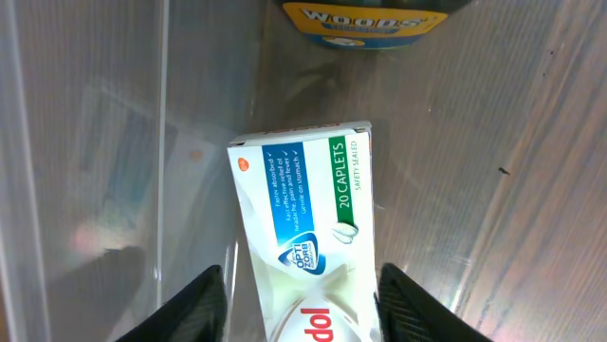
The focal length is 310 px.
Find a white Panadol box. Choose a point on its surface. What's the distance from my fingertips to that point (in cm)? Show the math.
Where the fingertips would meet: pixel (300, 281), depth ≈ 9.5 cm
White Panadol box: pixel (302, 166), depth ≈ 10.7 cm
Forward = object depth − fingertip depth = 10.7 − 9.5 = 1.2 cm
Right of the fingertips ≈ 0.1 cm
Down from the fingertips ≈ -3.6 cm
Distance = √(forward² + right² + down²) = √(1.2² + 0.1² + (-3.6)²) = 3.8 cm
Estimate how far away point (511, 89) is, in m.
0.123
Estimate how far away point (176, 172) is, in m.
0.152
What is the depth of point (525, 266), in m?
0.144
